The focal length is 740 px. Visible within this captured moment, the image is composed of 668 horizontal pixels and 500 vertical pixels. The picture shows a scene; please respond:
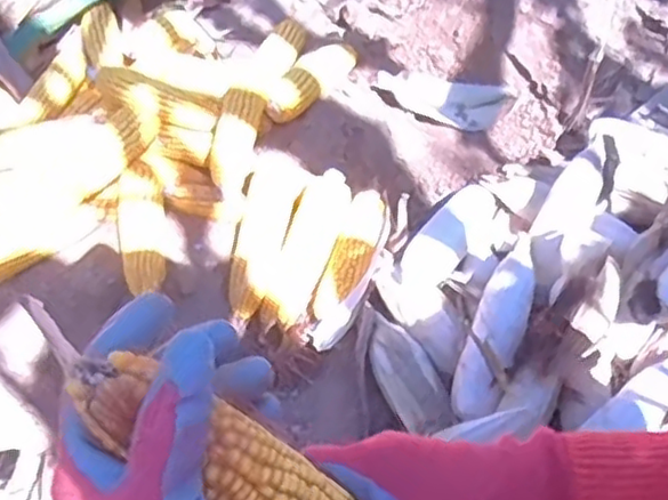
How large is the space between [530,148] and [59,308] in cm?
65.3

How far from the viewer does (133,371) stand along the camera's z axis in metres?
0.27

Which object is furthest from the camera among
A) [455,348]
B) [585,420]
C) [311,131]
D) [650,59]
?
[650,59]

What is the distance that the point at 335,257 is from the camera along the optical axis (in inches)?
34.38

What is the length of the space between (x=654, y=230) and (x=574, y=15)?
0.43 metres

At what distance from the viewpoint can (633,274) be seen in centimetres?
83.4

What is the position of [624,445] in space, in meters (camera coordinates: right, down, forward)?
(0.132, 0.089, 0.335)

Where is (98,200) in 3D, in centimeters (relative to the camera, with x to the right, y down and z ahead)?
(-30.1, -6.4, 94.4)

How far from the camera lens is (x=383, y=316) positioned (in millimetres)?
859

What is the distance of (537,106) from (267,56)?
1.322ft

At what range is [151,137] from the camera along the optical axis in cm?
93.0

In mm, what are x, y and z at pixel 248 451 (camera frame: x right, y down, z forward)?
(-35, 81, 297)

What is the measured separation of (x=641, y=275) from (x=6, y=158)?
31.55 inches

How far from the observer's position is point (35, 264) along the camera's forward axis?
36.05 inches

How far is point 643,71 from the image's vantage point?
1099 millimetres

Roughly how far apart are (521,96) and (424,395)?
50.2 cm

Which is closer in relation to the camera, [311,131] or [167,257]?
[167,257]

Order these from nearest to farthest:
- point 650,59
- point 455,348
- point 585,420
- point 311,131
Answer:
point 585,420, point 455,348, point 311,131, point 650,59

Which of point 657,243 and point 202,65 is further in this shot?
point 202,65

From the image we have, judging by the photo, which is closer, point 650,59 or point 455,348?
point 455,348

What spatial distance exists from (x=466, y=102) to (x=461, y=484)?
81.2 centimetres

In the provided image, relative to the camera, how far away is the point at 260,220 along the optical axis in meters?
0.90

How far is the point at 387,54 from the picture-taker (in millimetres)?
1107
